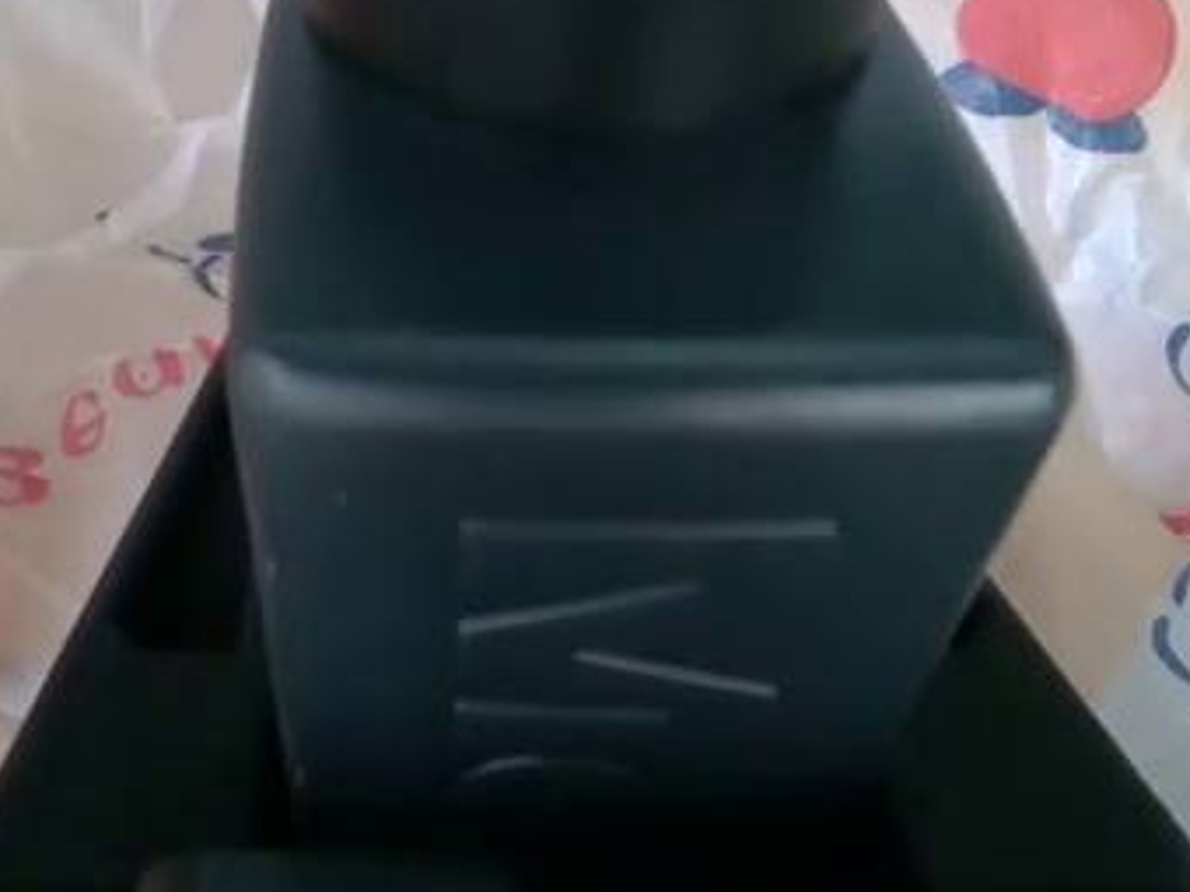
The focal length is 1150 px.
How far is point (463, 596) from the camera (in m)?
0.06
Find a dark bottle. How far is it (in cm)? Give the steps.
Position in the image: (652, 351)
Opposite edges: (236, 281), (1037, 281)
Apparent span = 1037 - 236 = 801 px
Real span ~ 3.7 cm
Distance = focal length * real span / apparent span = 1150 * 3.7 / 801 = 5.3 cm
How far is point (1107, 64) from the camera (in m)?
0.15
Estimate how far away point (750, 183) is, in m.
0.06
